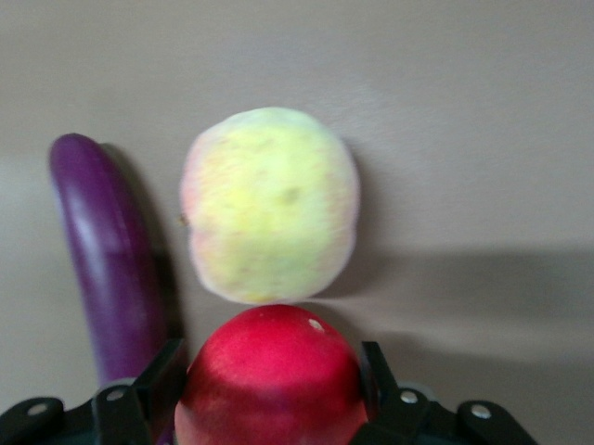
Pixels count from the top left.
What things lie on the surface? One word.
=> Produce
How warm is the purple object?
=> Can't tell from a photo
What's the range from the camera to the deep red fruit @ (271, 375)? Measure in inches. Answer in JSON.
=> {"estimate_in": 5.0}
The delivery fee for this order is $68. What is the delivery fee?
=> The delivery fee is $68.
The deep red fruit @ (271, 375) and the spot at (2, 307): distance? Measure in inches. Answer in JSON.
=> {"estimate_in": 9.5}
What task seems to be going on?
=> Grasping a round red fruit
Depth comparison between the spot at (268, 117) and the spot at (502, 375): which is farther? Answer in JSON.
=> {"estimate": "spot at (502, 375)"}
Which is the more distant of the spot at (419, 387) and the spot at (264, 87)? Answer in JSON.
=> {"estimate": "spot at (264, 87)"}
